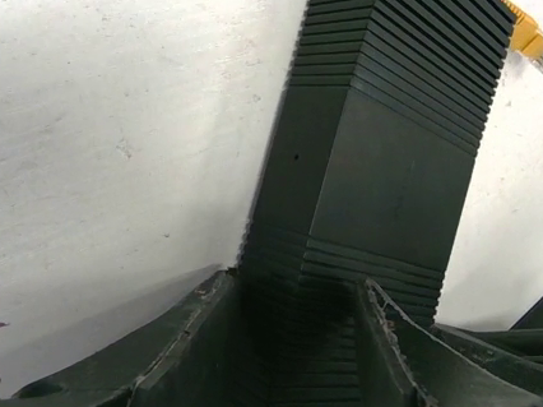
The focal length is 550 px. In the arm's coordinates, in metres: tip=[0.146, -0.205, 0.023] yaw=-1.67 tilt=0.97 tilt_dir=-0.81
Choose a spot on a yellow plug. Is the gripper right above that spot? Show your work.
Yellow plug: pixel (533, 44)
Going straight down, the gripper lands at: (295, 286)
Offset right in the picture ≈ 0.127 m
Offset up in the picture ≈ 0.073 m
Picture right, in the arm's axes = (cos(yaw), sin(yaw)) = (cos(-1.67), sin(-1.67)) = (-0.099, -0.995)
Picture up, in the arm's axes = (-sin(yaw), cos(yaw)) = (0.995, -0.099)
Move = offset right × picture right + offset up × picture up = 0.127 × (-0.099, -0.995) + 0.073 × (0.995, -0.099) = (0.060, -0.134) m
New position = tip + move = (0.146, -0.205) + (0.060, -0.134) = (0.206, -0.339) m
Distance to move = √(0.060² + (-0.134)²) = 0.147 m
Lined up (within 0.02 m)? 0.147 ≥ 0.02, so no
